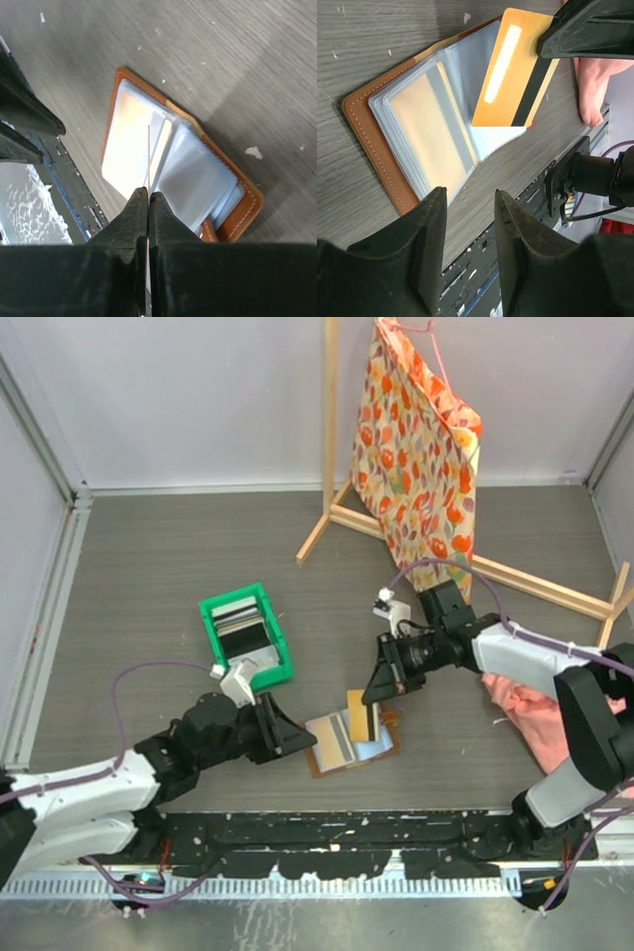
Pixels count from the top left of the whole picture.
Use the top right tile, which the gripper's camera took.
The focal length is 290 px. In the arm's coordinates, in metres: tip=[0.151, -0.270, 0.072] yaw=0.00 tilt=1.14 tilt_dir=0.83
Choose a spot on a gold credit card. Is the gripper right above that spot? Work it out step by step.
Gold credit card: at (510, 72)
Going straight down, the gripper lands at: (402, 182)
Error right in the image ≈ 0.058 m
Error up in the image ≈ 0.070 m
Image right, in the arm's axes = (cos(yaw), sin(yaw)) = (cos(0.00), sin(0.00)) = (1.000, 0.000)
Image up, in the arm's axes = (-sin(yaw), cos(yaw)) = (0.000, 1.000)
Move = error right × image right + error up × image up = 0.058 × (1.000, 0.000) + 0.070 × (0.000, 1.000) = (0.058, 0.070) m
Target = tip + move = (0.151, -0.270) + (0.058, 0.070) = (0.209, -0.200) m
Length of the move = √(0.058² + 0.070²) = 0.091 m
Lined up (within 0.02 m)? 0.091 ≥ 0.02, so no
